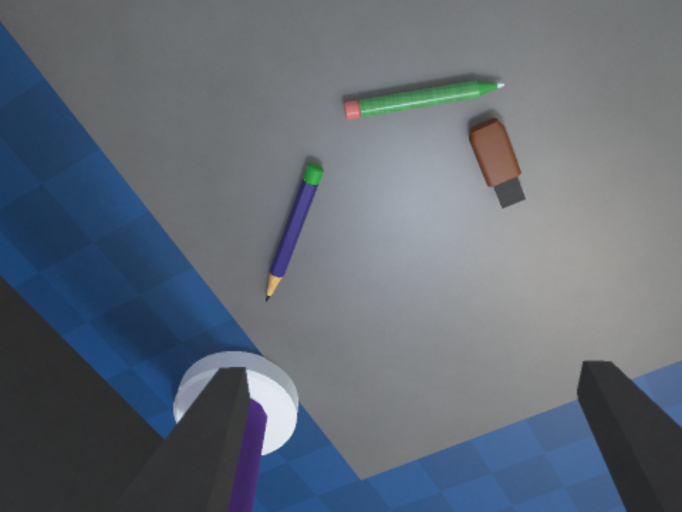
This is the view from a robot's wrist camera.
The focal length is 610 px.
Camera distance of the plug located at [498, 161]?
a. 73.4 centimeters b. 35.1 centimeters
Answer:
b. 35.1 centimeters
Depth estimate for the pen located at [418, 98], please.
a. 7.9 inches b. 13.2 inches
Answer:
b. 13.2 inches
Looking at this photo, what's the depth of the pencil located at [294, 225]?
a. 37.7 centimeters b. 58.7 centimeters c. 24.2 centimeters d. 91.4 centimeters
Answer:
a. 37.7 centimeters
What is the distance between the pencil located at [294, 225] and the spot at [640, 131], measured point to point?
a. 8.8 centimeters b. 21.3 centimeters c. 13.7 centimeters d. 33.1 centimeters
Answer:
b. 21.3 centimeters
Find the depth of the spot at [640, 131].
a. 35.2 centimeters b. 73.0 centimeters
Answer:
a. 35.2 centimeters
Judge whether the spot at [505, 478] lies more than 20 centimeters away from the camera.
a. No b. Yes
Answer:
b. Yes
